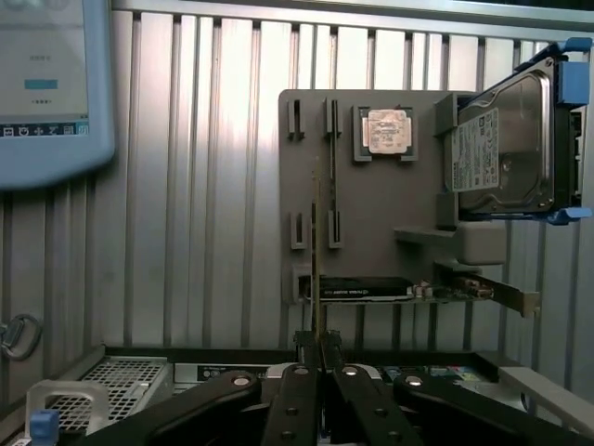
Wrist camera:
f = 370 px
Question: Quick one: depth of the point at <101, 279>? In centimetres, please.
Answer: 36.4 cm.

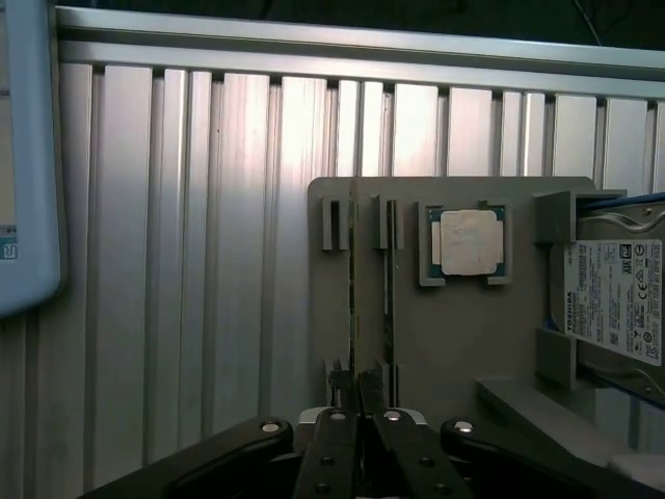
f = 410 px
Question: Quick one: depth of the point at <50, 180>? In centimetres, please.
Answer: 24.6 cm.

